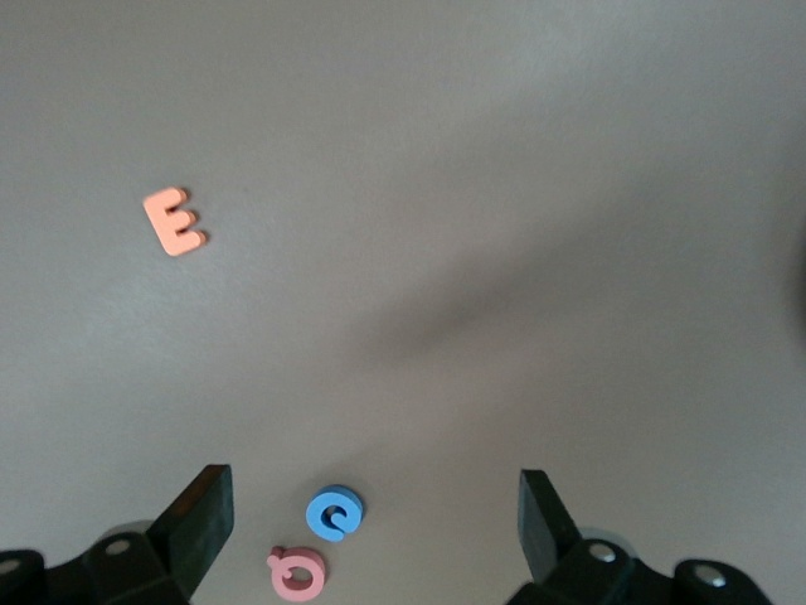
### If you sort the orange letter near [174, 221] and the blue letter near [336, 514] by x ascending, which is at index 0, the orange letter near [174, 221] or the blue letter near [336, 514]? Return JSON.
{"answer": "the orange letter"}

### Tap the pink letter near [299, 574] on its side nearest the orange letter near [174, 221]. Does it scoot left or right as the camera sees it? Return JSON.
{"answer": "right"}

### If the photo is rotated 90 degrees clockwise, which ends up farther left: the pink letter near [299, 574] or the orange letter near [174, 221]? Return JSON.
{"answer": "the pink letter"}

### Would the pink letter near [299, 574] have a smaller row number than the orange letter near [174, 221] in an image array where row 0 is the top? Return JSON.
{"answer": "no"}

